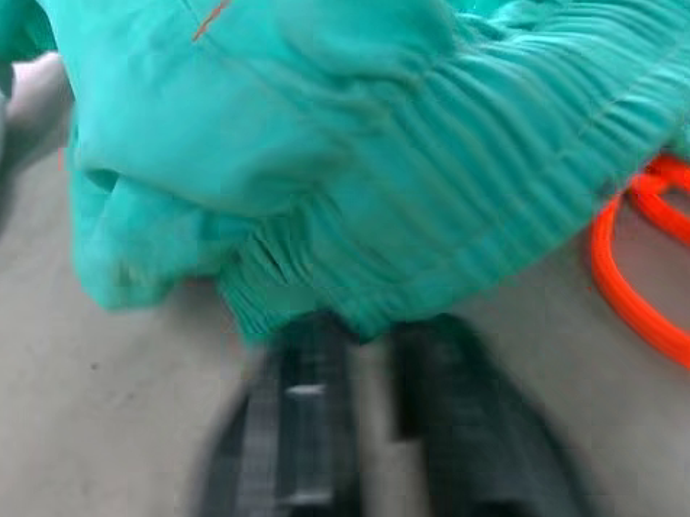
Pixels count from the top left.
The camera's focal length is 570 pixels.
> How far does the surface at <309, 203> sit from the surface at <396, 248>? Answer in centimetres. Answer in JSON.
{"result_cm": 1.5}
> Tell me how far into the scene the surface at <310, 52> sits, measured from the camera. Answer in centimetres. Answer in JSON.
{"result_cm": 7.7}
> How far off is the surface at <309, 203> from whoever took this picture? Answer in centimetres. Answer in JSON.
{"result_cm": 8.8}
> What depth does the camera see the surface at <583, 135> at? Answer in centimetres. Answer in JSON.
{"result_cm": 7.9}
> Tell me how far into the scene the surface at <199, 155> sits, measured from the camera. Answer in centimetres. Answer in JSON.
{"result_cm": 8.5}
